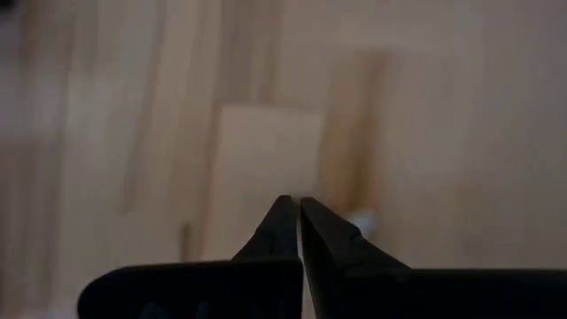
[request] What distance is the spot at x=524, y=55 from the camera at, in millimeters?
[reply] That's 97 millimeters.
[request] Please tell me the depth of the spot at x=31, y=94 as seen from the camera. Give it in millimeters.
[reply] 118 millimeters or so.
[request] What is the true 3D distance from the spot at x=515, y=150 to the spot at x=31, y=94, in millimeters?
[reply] Straight line: 188 millimeters.
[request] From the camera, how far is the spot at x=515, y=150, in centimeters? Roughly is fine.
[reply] Estimated at 10 centimeters.
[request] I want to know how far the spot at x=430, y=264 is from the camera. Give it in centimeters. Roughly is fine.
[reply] It's about 10 centimeters away.
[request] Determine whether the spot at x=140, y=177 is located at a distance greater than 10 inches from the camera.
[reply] no
